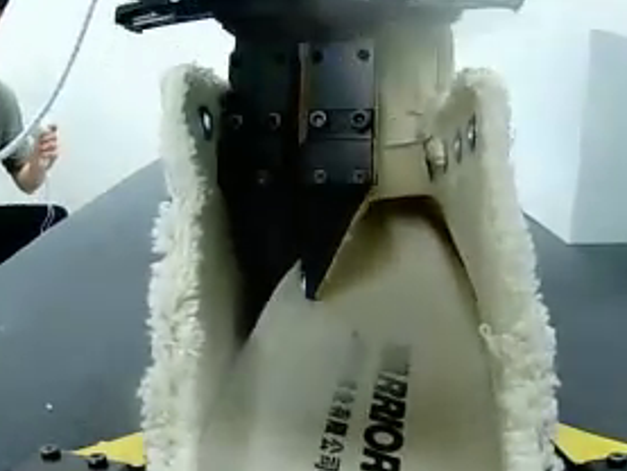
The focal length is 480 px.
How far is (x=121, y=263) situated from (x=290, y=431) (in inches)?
7.88

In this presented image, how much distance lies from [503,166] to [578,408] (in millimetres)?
96

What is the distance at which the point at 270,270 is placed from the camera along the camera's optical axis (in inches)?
5.63

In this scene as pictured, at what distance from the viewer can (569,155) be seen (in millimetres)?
275

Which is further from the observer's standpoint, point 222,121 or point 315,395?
point 222,121

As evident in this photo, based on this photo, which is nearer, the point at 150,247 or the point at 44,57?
the point at 150,247

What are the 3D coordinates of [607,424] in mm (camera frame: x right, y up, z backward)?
(95, -62, -125)

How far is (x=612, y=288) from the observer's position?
21.7 cm

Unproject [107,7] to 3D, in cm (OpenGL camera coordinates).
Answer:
(-72.6, 78.6, -140.8)

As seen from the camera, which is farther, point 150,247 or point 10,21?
point 10,21

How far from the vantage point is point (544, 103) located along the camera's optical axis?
0.996 ft

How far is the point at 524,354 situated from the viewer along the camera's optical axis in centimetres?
8.1

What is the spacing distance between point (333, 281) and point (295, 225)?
0.067ft

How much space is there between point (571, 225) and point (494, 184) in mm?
222

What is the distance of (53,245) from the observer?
295 millimetres

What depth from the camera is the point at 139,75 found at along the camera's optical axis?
1497mm

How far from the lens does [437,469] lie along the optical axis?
8.2cm
